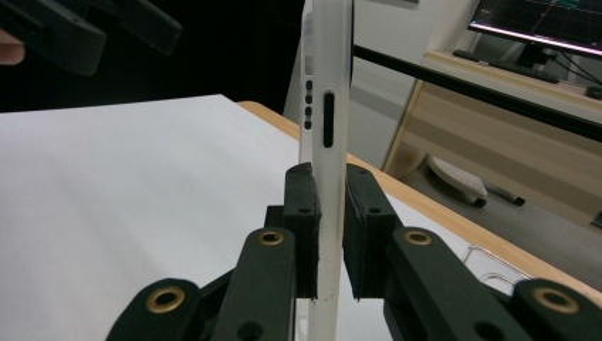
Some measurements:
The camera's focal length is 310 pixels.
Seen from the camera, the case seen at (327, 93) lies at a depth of 7.5 centimetres.
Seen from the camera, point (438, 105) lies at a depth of 136.2 centimetres.
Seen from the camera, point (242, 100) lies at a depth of 169.7 centimetres.
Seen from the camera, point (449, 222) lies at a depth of 46.8 centimetres.
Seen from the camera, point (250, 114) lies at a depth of 62.1 centimetres.
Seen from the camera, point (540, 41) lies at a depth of 138.2 centimetres.
